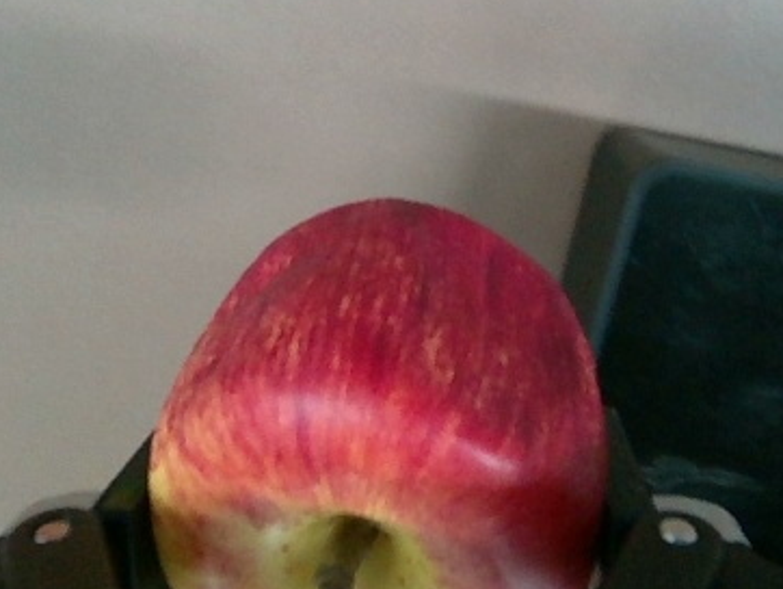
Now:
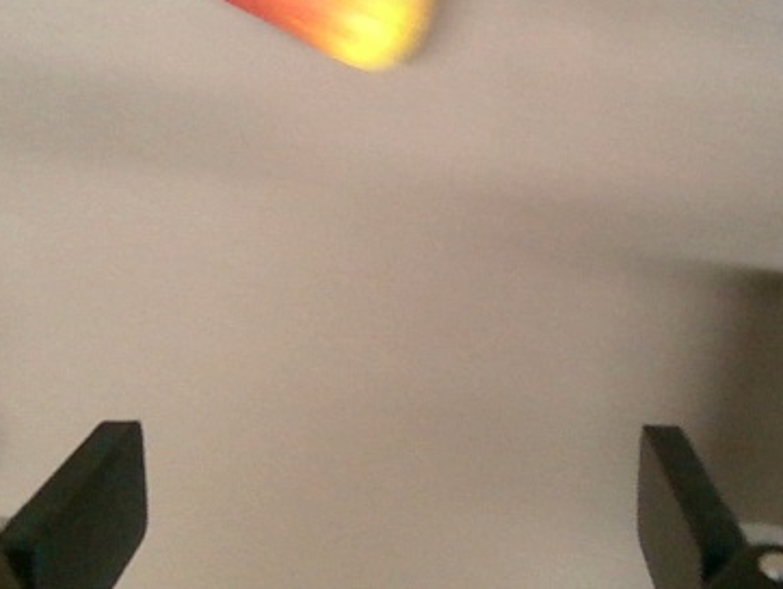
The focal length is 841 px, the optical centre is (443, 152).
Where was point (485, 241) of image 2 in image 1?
[234, 64]
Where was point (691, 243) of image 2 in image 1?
[427, 71]
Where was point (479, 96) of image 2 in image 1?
out of view
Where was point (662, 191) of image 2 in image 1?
[398, 19]
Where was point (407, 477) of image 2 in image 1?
[172, 304]
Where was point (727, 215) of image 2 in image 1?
[460, 44]
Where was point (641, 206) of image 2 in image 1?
[378, 33]
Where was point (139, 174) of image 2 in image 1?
out of view
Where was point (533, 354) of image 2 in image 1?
[285, 179]
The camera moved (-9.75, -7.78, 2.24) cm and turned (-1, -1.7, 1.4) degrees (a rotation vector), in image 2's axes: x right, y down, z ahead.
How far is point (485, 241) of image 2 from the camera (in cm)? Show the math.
In image 1: (234, 64)
Lens distortion: small
Corrected for the turn = (234, 64) rotated by (1, 1.7, -1.4) degrees = (258, 55)
Shift in x = 258 - 485 = -227 px
Pixels from centre = 258 - 443 = -185 px
Depth = (focal length * move right - pixels from centre * move ahead) / shift = (841 * (-9.75) - (-185) * 2.24) / (-227) = (-8199.75 - (-414.4)) / (-227) = -7785.35 / (-227) = 34.3 cm
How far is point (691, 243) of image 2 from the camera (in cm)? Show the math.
In image 1: (427, 71)
Lens distortion: small
Corrected for the turn = (427, 71) rotated by (1, 1.7, -1.4) degrees = (450, 56)
Shift in x = 450 - 691 = -241 px
Pixels from centre = 450 - 443 = 7 px
Depth = (focal length * move right - pixels from centre * move ahead) / shift = (841 * (-9.75) - 7 * 2.24) / (-241) = (-8199.75 - 15.68) / (-241) = -8215.43 / (-241) = 34.1 cm
